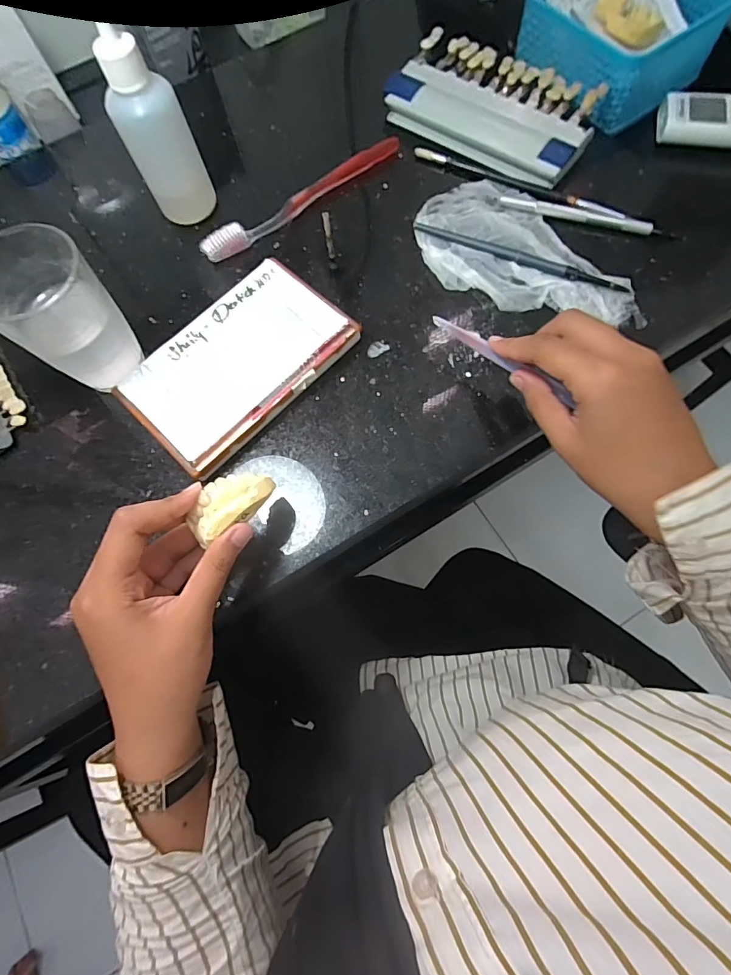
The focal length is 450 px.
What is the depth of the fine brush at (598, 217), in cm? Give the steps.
Edges: (497, 201), (673, 235)
Actual size parallel to the image plane ~ 13.8 cm
Size in pixels = sqrt((673 - 497)**2 + (235 - 201)**2) = 179 px
Distance = focal length * actual size / size in pixels = 450 * 13.8 / 179 = 34.7 cm
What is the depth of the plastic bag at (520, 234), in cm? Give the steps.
Edges: (451, 189), (641, 328)
Actual size parallel to the image plane ~ 17.7 cm
Size in pixels = sqrt((641 - 451)**2 + (328 - 189)**2) = 235 px
Distance = focal length * actual size / size in pixels = 450 * 17.7 / 235 = 33.9 cm
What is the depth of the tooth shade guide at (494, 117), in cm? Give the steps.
Edges: (394, 74), (589, 143)
Actual size parallel to the image plane ~ 17.3 cm
Size in pixels = sqrt((589 - 394)**2 + (143 - 74)**2) = 207 px
Distance = focal length * actual size / size in pixels = 450 * 17.3 / 207 = 37.6 cm
